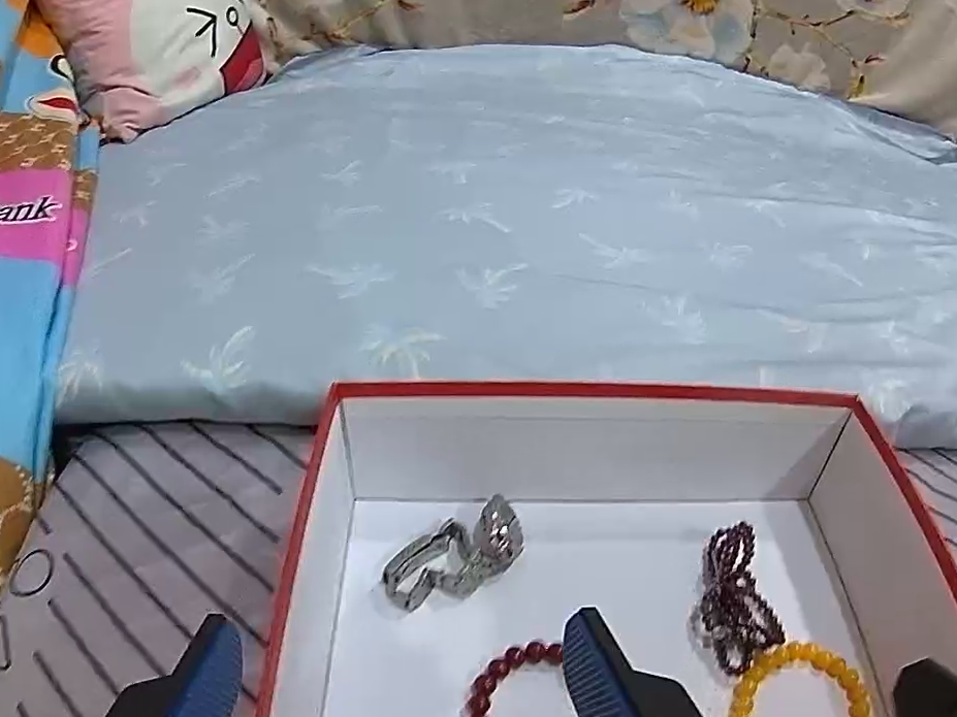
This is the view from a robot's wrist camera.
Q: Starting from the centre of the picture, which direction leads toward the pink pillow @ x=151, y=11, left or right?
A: left
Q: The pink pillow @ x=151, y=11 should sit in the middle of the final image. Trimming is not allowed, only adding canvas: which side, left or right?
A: left
